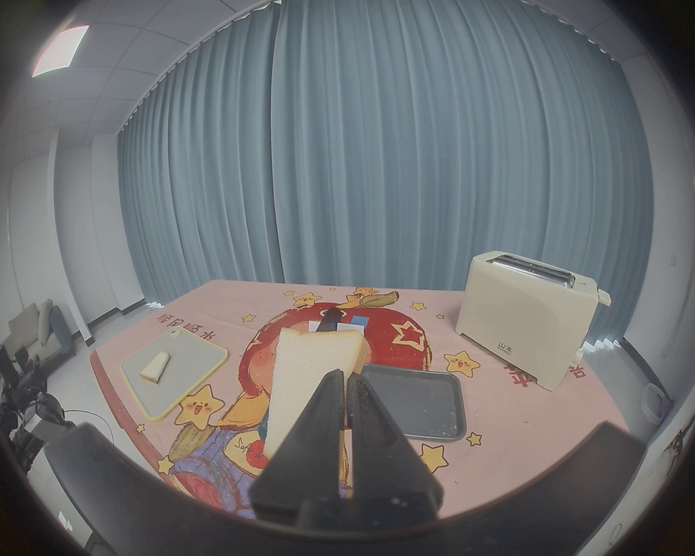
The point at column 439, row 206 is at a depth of 34.6 inches.
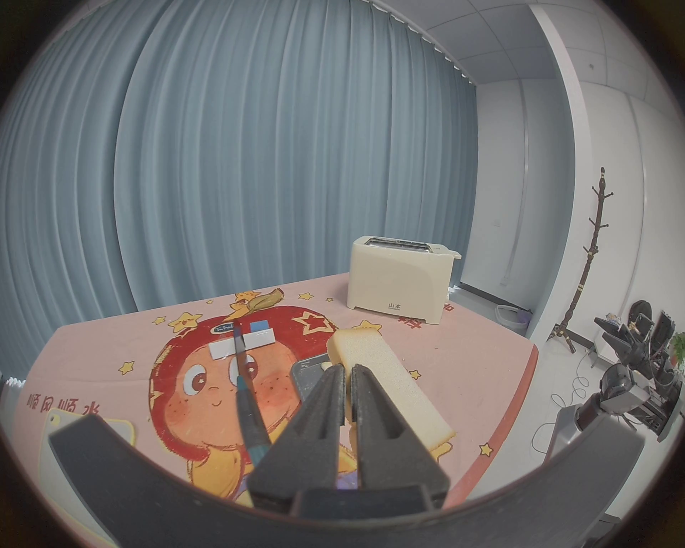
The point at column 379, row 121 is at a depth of 41.2 inches.
